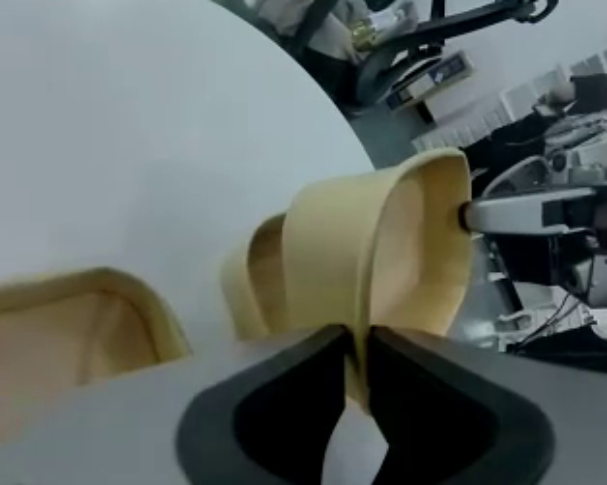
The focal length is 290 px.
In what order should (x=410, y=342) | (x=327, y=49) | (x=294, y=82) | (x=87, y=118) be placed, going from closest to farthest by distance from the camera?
(x=410, y=342) < (x=87, y=118) < (x=294, y=82) < (x=327, y=49)

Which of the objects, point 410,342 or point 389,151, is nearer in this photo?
point 410,342

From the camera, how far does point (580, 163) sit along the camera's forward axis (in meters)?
0.175

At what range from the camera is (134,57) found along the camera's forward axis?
0.189 m

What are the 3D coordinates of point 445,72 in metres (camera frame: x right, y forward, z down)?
(0.906, 1.543, -1.096)

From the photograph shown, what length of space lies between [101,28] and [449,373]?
29.5cm

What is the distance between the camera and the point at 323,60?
77.5cm

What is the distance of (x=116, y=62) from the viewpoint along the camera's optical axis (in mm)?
181

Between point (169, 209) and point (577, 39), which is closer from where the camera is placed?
point (169, 209)

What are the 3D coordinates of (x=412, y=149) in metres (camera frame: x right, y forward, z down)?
(0.817, 2.021, -0.692)

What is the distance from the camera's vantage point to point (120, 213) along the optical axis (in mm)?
175

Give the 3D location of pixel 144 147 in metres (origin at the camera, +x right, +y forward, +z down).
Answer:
(-0.113, 0.190, -0.062)

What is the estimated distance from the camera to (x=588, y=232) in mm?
169

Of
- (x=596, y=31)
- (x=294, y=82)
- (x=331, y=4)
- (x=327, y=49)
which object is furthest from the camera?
(x=596, y=31)

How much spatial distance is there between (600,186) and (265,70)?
0.327 meters

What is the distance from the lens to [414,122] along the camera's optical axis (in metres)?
2.178

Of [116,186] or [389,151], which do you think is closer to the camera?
[116,186]

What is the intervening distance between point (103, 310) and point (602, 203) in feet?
1.070

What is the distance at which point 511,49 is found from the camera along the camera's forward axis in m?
1.559

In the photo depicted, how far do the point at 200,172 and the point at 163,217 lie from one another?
4.5cm

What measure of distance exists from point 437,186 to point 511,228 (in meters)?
0.065

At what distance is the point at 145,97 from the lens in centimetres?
19.4

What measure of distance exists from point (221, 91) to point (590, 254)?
1.140 ft
